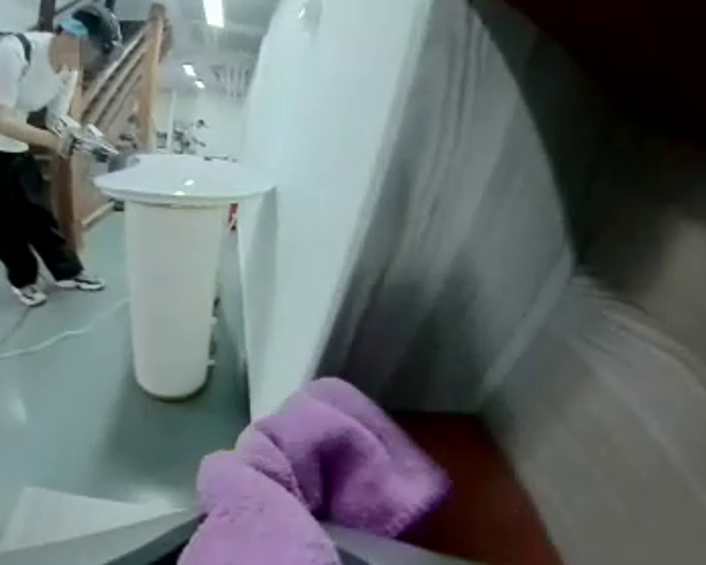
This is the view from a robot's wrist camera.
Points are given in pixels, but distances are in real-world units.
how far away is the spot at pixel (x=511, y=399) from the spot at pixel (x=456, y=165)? Estimated: 151 mm.
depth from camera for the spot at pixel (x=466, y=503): Roughly 140 mm from the viewpoint.
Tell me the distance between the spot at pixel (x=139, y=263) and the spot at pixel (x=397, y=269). It's about 810 mm.
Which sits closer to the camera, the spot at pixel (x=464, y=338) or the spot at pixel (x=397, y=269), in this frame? I'd say the spot at pixel (x=397, y=269).
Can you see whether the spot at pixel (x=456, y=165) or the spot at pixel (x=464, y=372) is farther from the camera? The spot at pixel (x=464, y=372) is more distant.
